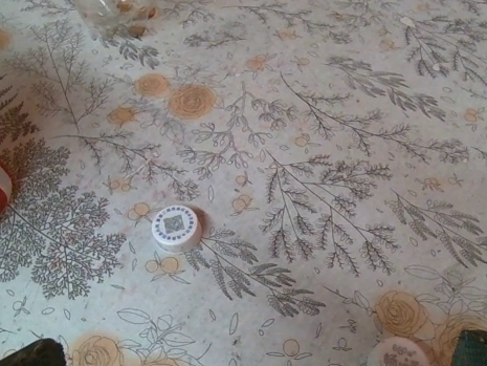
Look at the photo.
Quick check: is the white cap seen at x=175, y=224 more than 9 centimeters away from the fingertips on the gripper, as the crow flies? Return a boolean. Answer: True
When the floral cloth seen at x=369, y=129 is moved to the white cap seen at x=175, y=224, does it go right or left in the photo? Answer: left
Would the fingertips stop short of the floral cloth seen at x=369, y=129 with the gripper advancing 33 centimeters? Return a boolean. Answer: False
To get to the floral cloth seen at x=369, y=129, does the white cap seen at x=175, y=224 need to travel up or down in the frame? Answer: up
